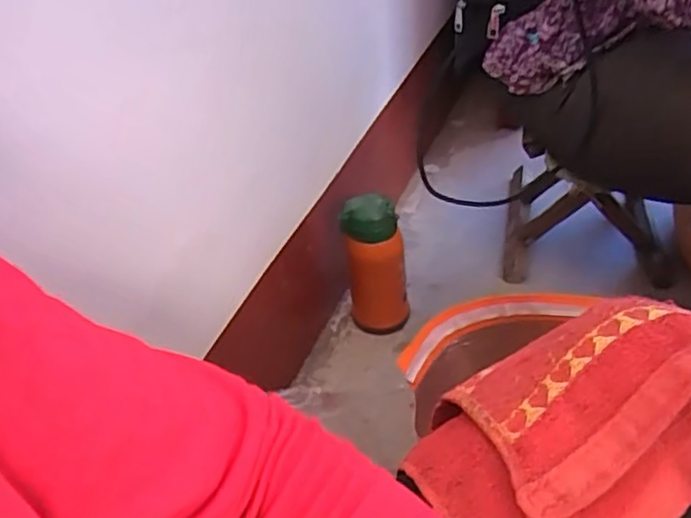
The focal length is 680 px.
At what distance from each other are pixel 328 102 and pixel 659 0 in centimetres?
63.8

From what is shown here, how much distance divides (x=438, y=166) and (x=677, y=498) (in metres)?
1.007

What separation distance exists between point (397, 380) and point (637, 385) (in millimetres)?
579

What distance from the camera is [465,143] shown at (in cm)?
130.1

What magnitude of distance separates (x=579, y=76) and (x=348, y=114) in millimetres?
463

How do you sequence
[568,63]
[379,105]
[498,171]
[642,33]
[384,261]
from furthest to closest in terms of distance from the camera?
[498,171] > [379,105] > [384,261] > [568,63] > [642,33]

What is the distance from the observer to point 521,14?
29.33 inches

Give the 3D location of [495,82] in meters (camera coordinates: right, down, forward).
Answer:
(0.179, -0.210, 0.800)

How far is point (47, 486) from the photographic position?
21.7cm

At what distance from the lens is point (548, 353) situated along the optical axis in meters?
0.349

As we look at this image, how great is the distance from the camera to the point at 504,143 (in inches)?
49.05

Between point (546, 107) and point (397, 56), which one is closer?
point (546, 107)

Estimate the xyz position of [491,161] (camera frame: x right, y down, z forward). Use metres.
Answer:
(0.264, -0.176, 1.212)

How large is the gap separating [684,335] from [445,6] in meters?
0.881

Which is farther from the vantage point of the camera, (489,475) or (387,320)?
(387,320)

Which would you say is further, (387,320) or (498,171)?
(498,171)

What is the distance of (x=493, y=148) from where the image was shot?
124.0 cm

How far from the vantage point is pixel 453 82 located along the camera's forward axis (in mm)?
863

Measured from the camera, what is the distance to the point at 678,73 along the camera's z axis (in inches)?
22.93

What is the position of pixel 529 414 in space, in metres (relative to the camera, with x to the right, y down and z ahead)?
(0.092, 0.077, 0.333)

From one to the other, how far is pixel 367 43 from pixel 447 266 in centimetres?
35.0

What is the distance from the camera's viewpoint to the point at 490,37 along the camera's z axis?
788mm

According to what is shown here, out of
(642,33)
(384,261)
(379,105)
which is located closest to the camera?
(642,33)
